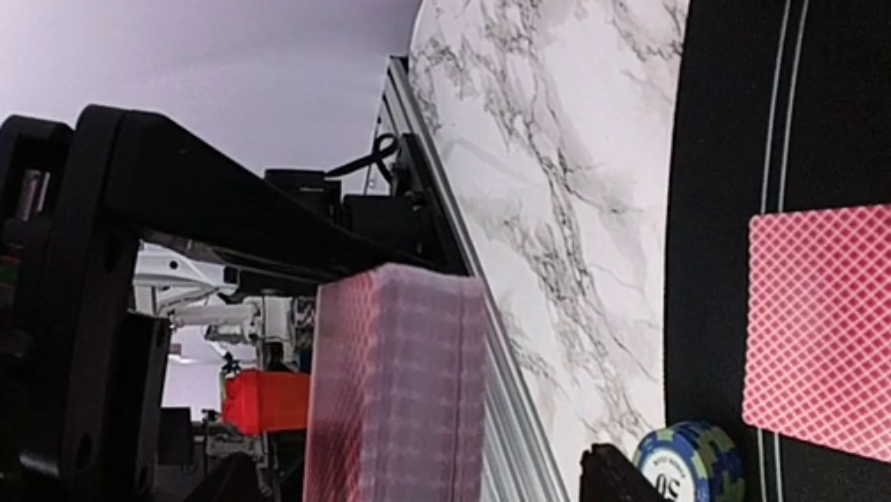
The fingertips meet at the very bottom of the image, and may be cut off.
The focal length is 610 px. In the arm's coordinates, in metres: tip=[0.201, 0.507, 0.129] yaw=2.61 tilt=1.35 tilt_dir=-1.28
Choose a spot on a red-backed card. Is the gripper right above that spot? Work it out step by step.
Red-backed card: at (870, 339)
Spot straight below the gripper: (421, 483)
Offset right in the image: about 0.013 m
Offset up in the image: about 0.017 m
Image right, in the arm's axes = (cos(yaw), sin(yaw)) = (cos(2.61), sin(2.61)) = (-0.862, 0.507)
Image up, in the arm's axes = (-sin(yaw), cos(yaw)) = (-0.507, -0.862)
Move = offset right * image right + offset up * image up = 0.013 * (-0.862, 0.507) + 0.017 * (-0.507, -0.862) = (-0.020, -0.008) m
New position = tip + move = (0.201, 0.507) + (-0.020, -0.008) = (0.181, 0.499) m
Length of the move = sqrt((-0.020)^2 + (-0.008)^2) = 0.022 m
Lined up (within 0.02 m)? 0.022 >= 0.02, so no
